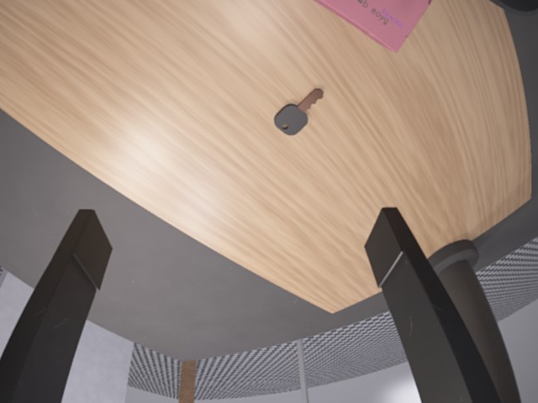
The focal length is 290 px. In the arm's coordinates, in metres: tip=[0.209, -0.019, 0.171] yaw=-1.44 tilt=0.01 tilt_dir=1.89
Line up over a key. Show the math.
Key: pixel (296, 113)
Spot straight below the gripper: (239, 109)
Error right in the image ≈ 0.038 m
Error up in the image ≈ -0.001 m
Image right, in the arm's axes = (cos(yaw), sin(yaw)) = (cos(-1.44), sin(-1.44)) = (0.130, -0.991)
Image up, in the arm's axes = (-sin(yaw), cos(yaw)) = (0.991, 0.130)
Move = error right * image right + error up * image up = 0.038 * (0.130, -0.991) + (-0.001) * (0.991, 0.130) = (0.004, -0.038) m
Goal = tip + move = (0.209, -0.019) + (0.004, -0.038) = (0.213, -0.057) m
Distance to move = sqrt(0.004^2 + (-0.038)^2) = 0.038 m
Lined up to begin with (within 0.02 m)? 0.038 >= 0.02, so no
